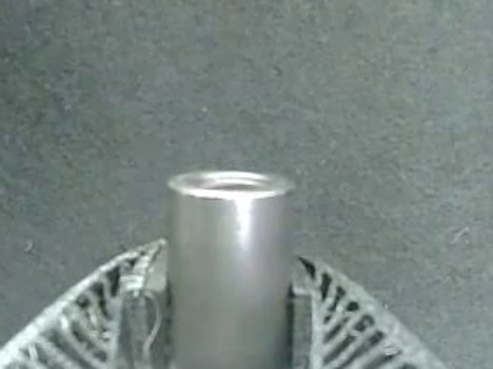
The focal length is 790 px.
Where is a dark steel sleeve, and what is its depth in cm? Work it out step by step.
Position in the image: (230, 300)
Endpoints: (171, 304), (290, 304)
Apparent size = 290 − 171 = 119 px
Actual size ≈ 1.8 cm
Distance = focal length × actual size / apparent size = 790 × 1.8 / 119 = 11.9 cm
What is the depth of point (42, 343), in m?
0.103
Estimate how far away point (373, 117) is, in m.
0.261
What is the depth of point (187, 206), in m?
0.120
